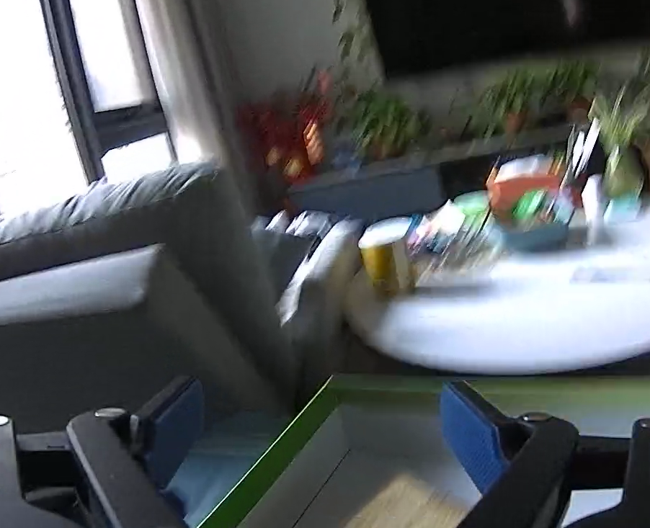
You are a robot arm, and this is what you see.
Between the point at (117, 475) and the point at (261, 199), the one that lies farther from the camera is the point at (261, 199).
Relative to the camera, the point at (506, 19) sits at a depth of 211 cm.
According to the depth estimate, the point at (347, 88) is 233 cm from the camera.
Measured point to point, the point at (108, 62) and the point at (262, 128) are 76 cm apart.
